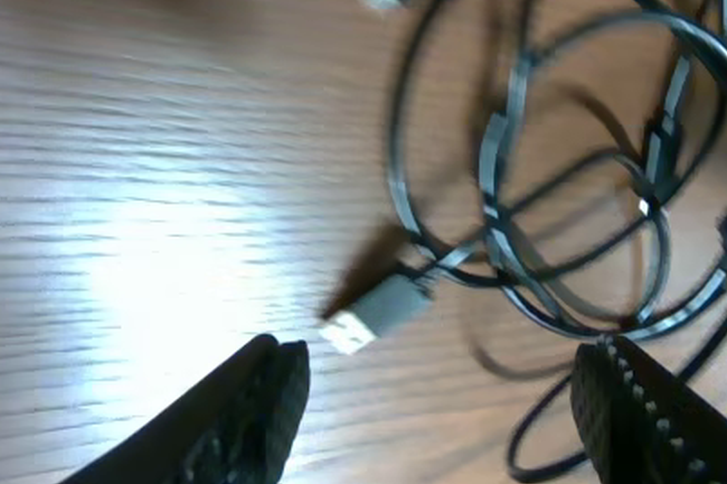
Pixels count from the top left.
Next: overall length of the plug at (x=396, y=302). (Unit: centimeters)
3

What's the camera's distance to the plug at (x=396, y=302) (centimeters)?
18

